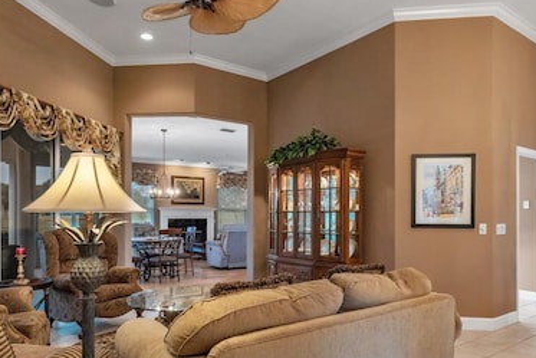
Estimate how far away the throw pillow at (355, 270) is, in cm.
261.6
